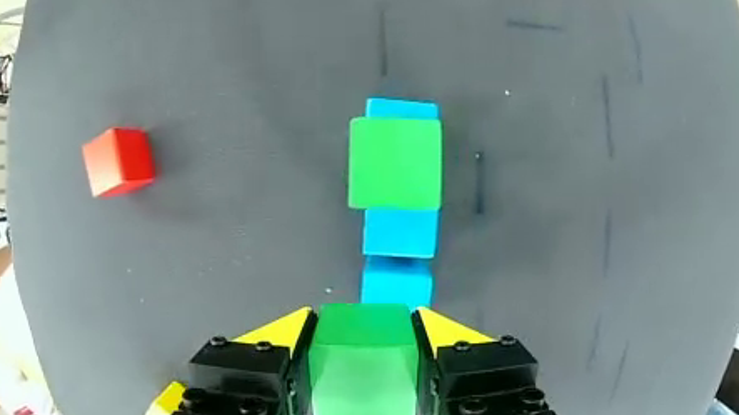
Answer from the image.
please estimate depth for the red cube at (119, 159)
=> About 15 cm from the camera.
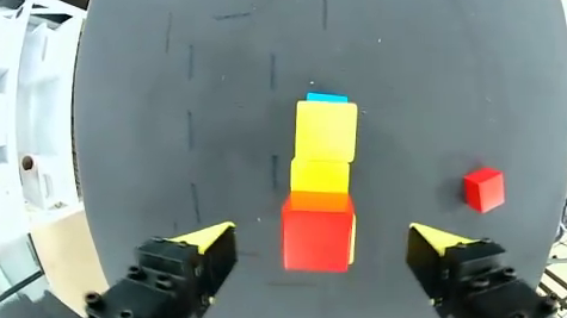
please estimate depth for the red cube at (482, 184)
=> About 18 cm from the camera.
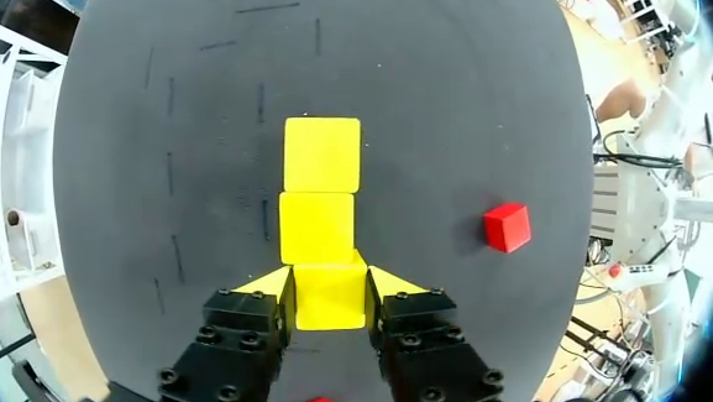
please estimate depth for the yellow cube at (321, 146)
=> About 10 cm from the camera.
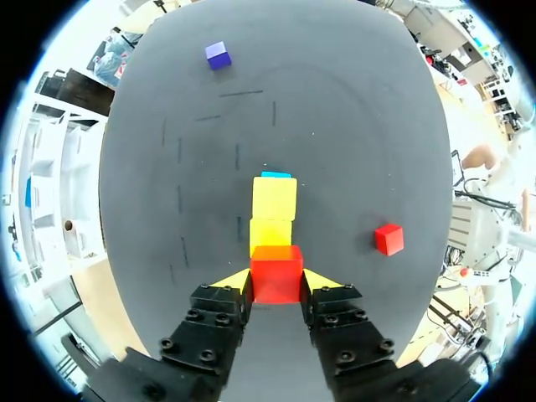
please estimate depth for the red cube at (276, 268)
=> About 10 cm from the camera.
